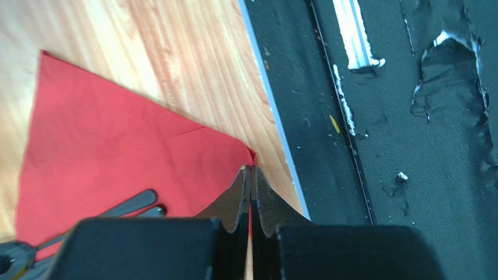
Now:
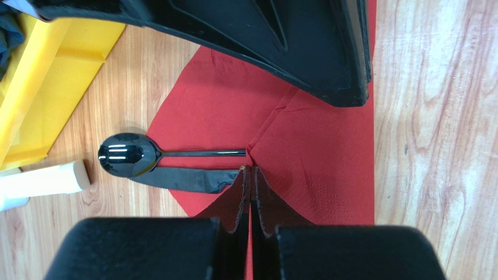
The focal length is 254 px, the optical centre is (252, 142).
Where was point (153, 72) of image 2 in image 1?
[0, 187]
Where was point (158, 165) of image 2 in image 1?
[35, 262]
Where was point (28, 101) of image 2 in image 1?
out of view
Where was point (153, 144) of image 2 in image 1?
[22, 247]
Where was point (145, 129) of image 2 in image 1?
[15, 236]
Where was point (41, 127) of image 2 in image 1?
out of view
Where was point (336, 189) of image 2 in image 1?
hidden
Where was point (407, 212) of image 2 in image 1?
hidden
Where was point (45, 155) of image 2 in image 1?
out of view
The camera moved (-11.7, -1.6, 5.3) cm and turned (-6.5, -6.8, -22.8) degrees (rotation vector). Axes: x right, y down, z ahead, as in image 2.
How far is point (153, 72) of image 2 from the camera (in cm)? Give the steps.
Same point in image 1: (0, 187)
Lens distortion: small
Without the rotation = (0, 187) rotated by (6.5, 6.8, 22.8) degrees = (59, 70)
Parallax in x = 59 - 153 = -94 px
Pixels from centre = 59 - 252 = -193 px
Depth = (focal length * move right - pixels from centre * move ahead) / parallax = (254 * (-11.7) - (-193) * 5.3) / (-94) = (-2971.8 - (-1022.9)) / (-94) = -1948.9 / (-94) = 20.7 cm
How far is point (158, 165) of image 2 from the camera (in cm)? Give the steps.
Same point in image 1: (35, 262)
Lens distortion: small
Without the rotation = (35, 262) rotated by (6.5, 6.8, 22.8) degrees = (67, 144)
Parallax in x = 67 - 158 = -91 px
Pixels from centre = 67 - 252 = -185 px
Depth = (focal length * move right - pixels from centre * move ahead) / parallax = (254 * (-11.7) - (-185) * 5.3) / (-91) = (-2971.8 - (-980.5)) / (-91) = -1991.3 / (-91) = 21.9 cm
